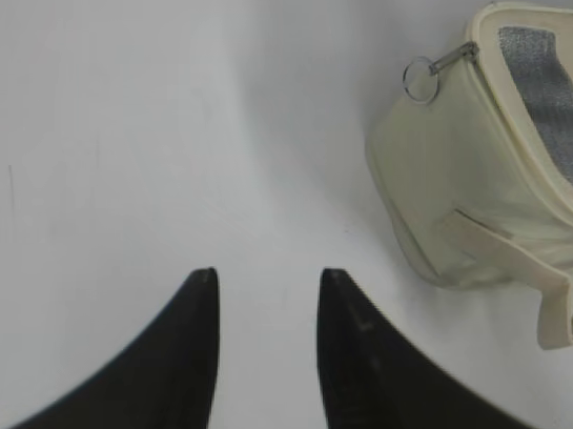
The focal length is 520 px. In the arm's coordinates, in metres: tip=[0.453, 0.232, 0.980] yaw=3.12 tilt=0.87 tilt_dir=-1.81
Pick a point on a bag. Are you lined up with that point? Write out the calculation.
Bag: at (481, 156)
Where the gripper would land, going straight down: (174, 385)
Error right in the picture ≈ 0.144 m
Error up in the picture ≈ 0.109 m
Picture right, in the arm's axes = (cos(yaw), sin(yaw)) = (cos(3.12), sin(3.12)) = (-1.000, 0.022)
Picture up, in the arm's axes = (-sin(yaw), cos(yaw)) = (-0.022, -1.000)
Move = error right · picture right + error up · picture up = 0.144 · (-1.000, 0.022) + 0.109 · (-0.022, -1.000) = (-0.146, -0.106) m
Goal = tip + move = (0.453, 0.232) + (-0.146, -0.106) = (0.307, 0.126) m
Length of the move = √((-0.146)² + (-0.106)²) = 0.180 m
Lined up (within 0.02 m)? 0.180 ≥ 0.02, so no
